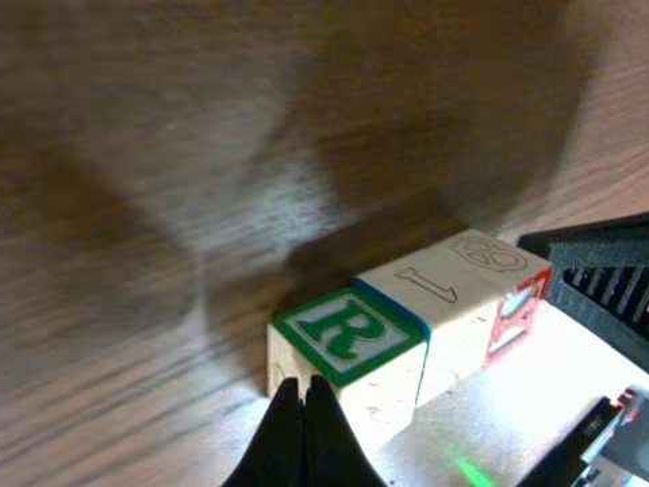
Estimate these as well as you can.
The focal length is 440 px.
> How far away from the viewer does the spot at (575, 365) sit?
The distance between the lens and the spot at (575, 365) is 35.8 cm.
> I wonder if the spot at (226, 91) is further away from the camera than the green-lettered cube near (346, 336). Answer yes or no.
no
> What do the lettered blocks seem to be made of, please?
Painted wood
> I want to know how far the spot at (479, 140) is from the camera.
Judging by eye, the spot at (479, 140) is 14.6 cm from the camera.
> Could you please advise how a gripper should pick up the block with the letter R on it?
Grip it gently by two opposite sides, taking care not to knock the block beside it.
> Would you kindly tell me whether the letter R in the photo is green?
Yes, the letter R is green.
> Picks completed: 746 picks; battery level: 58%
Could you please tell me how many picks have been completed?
746 picks
